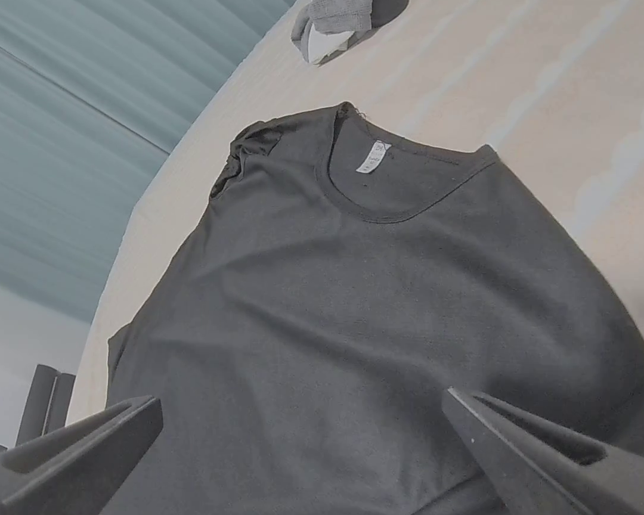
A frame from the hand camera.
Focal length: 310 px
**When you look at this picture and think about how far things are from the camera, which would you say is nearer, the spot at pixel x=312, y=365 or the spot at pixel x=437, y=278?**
The spot at pixel x=437, y=278.

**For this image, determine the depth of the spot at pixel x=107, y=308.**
80.7 centimetres.

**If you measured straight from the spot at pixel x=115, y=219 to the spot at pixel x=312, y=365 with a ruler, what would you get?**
199.7 centimetres.

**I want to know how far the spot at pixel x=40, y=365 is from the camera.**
161.0 centimetres.

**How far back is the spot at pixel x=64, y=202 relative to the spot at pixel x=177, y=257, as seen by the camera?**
104.4 centimetres.

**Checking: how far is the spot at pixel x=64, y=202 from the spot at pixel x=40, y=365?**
119.0 centimetres.

